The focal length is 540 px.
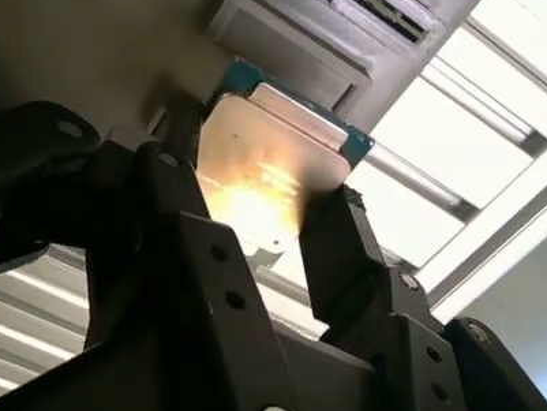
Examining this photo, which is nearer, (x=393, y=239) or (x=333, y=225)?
(x=333, y=225)

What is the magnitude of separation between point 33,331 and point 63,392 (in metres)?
0.232

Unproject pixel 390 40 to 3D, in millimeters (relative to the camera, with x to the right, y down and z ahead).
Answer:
(37, -52, 171)

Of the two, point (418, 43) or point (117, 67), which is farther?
point (117, 67)

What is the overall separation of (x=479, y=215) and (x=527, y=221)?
2.3cm

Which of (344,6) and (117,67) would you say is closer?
(344,6)

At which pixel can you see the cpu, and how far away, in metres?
[270,164], 0.145 metres

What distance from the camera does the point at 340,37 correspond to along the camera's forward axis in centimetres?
18.9

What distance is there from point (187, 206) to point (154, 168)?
12mm

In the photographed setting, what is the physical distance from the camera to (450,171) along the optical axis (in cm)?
23.2

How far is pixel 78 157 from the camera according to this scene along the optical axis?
10.5cm

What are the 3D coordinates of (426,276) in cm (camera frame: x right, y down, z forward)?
(7.3, 3.4, 26.4)

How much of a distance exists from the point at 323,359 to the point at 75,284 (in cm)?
19.7

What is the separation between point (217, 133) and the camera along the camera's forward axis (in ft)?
0.457

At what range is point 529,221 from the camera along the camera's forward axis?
249 mm

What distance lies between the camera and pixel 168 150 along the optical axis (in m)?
0.116

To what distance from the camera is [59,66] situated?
18.8 cm

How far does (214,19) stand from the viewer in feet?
0.567
